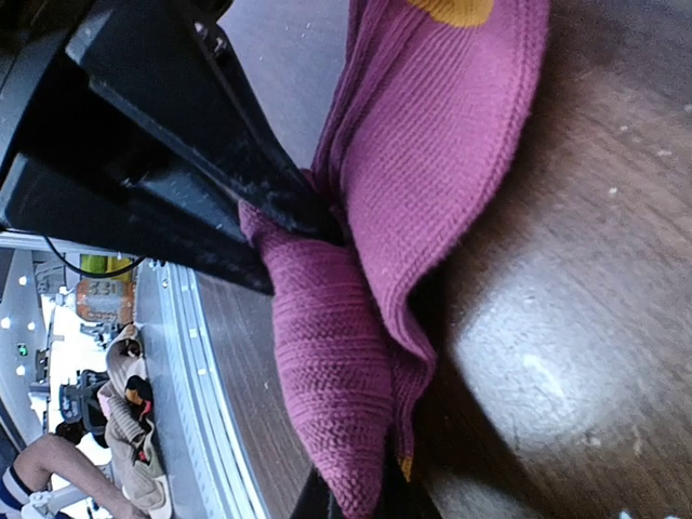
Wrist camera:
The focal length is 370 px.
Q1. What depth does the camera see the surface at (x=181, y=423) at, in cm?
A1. about 29.7 cm

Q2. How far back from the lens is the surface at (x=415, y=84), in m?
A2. about 0.080 m

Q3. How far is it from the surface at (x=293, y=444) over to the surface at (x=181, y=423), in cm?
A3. about 22.8 cm

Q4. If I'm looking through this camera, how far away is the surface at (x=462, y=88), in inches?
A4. about 2.8 in

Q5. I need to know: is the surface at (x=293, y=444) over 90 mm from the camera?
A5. yes

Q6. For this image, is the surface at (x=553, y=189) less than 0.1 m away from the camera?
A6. yes

